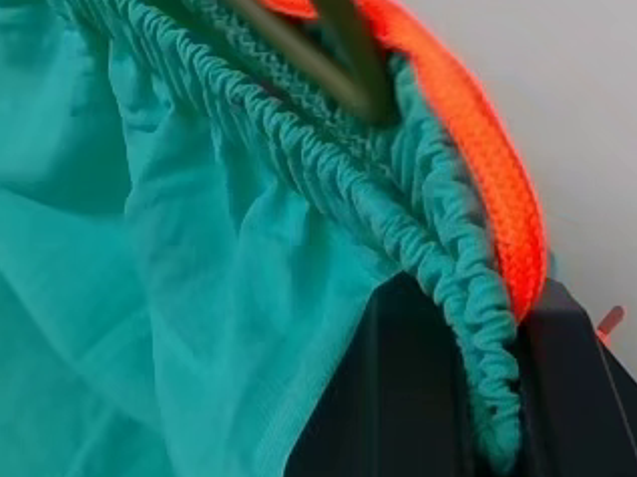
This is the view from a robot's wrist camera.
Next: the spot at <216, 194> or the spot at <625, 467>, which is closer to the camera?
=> The spot at <625, 467>
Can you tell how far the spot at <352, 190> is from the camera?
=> Approximately 8.5 centimeters
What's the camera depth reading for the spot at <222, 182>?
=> Approximately 13.3 centimeters
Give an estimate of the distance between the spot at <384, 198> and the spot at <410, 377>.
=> Approximately 2.4 centimeters
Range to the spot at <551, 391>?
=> Approximately 6.3 centimeters
